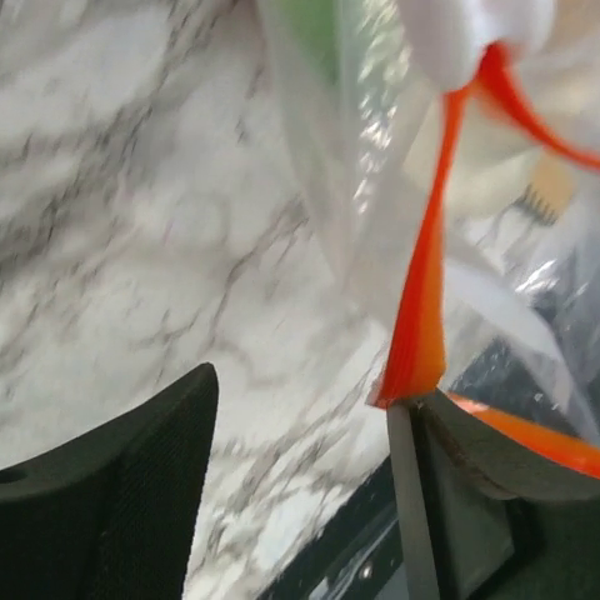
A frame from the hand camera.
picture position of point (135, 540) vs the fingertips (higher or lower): lower
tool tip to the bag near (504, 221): 28 centimeters
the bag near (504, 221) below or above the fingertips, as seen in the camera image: above
